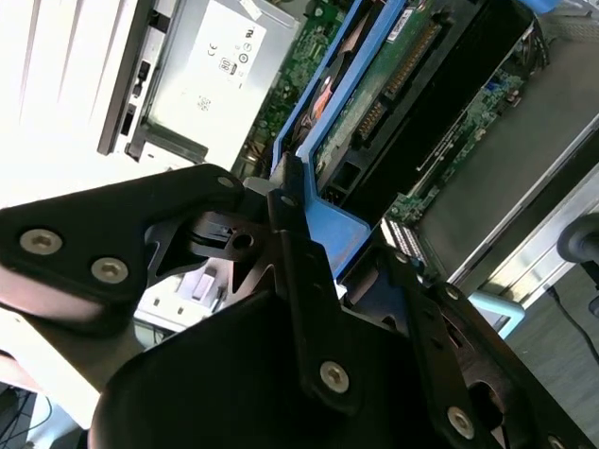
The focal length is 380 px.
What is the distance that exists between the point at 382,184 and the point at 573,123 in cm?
30.3

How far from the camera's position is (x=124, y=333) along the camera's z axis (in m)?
0.070

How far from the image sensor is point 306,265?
0.088 m

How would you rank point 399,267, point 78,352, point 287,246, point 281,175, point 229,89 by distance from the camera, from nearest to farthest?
point 78,352
point 287,246
point 399,267
point 281,175
point 229,89

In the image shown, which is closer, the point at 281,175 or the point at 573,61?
the point at 281,175

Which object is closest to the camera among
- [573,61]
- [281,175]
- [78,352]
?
[78,352]

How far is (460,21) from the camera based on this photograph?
0.368ft

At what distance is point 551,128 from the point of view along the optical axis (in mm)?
354

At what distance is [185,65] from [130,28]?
0.136ft

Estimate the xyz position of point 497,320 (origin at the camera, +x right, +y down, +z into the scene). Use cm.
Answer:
(30.9, 15.1, 58.3)

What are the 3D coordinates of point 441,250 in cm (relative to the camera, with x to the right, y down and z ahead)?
(16.4, 3.0, 43.1)

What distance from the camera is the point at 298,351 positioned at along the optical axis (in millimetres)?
67

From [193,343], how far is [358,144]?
0.299 ft

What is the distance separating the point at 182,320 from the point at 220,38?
1.561 ft

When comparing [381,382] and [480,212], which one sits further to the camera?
[480,212]

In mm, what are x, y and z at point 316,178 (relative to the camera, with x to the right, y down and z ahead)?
(7, -18, 148)

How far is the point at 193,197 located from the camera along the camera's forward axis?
96 millimetres

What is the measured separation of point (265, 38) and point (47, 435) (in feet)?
7.690

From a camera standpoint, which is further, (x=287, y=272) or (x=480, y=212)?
(x=480, y=212)

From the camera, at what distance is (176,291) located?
569 mm

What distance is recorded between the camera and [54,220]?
7.1cm

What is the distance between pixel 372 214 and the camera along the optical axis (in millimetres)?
142

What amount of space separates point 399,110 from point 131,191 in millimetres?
88
